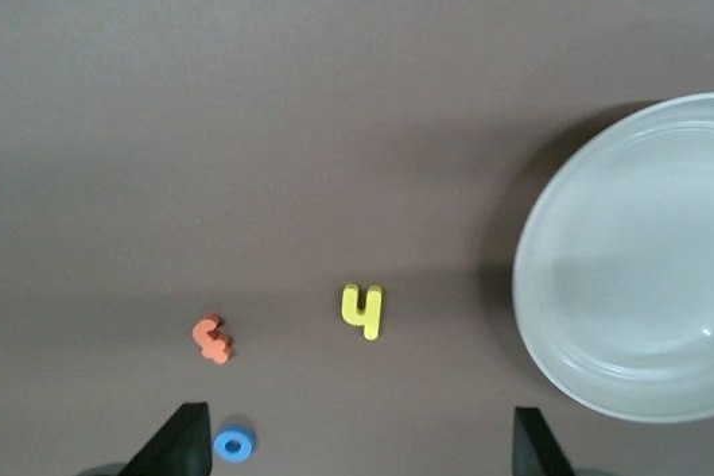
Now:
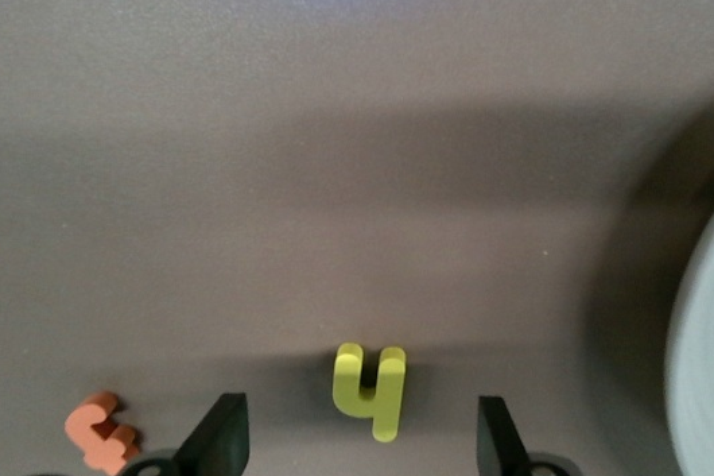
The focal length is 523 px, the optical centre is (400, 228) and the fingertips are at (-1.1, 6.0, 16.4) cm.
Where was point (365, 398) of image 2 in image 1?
[359, 313]
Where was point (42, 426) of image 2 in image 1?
[179, 333]
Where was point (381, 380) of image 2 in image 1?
[368, 304]
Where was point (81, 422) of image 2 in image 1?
[201, 330]
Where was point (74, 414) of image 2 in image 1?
[197, 325]
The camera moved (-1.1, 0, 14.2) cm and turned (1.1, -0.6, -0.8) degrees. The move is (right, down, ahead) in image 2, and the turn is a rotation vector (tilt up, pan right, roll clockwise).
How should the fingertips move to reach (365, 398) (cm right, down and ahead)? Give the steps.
In image 1: (359, 313)
Lens distortion: small
Corrected for the turn = (359, 313) rotated by (-1.1, 0.6, 0.8) degrees = (363, 323)
Shift in y = 323 - 398 = -75 px
Pixels from centre = 323 - 228 = 95 px
Depth = (focal length · move down - pixels from centre · move ahead) / shift = (523 · 0 - 95 · 14.2) / (-75) = (0 - 1349) / (-75) = -1349 / (-75) = 18.0 cm
Right of the camera = (x - centre x) · depth / focal length = (365 - 400) · 18.0 / 523 = -1.2 cm
Down from the camera = (y - centre y) · depth / focal length = (398 - 228) · 18.0 / 523 = 5.9 cm
From the fingertips = (right, down, depth) - fingertips = (-1.2, 5.9, 18.0) - (-1.1, 6.0, 16.4) = (-0.1, -0.1, 1.6) cm
Would closing now pinch that exact spot? no
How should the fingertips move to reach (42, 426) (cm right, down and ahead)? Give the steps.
In image 1: (179, 333)
Lens distortion: small
Corrected for the turn = (179, 333) rotated by (-1.1, 0.6, 0.8) degrees = (183, 340)
Shift in x = 183 - 42 = 141 px
Pixels from centre = 183 - 400 = -217 px
Depth = (focal length · move right - pixels from centre · move ahead) / shift = (523 · (-1.1) - (-217) · 14.2) / 141 = (-575.3 - (-3081.4)) / 141 = 2506.1 / 141 = 17.8 cm
Right of the camera ≈ -12.4 cm
Down from the camera ≈ 6.8 cm
From the fingertips = (right, down, depth) - fingertips = (-12.4, 6.8, 17.8) - (-1.1, 6.0, 16.4) = (-11.3, 0.8, 1.4) cm
Would closing now pinch that exact spot? no
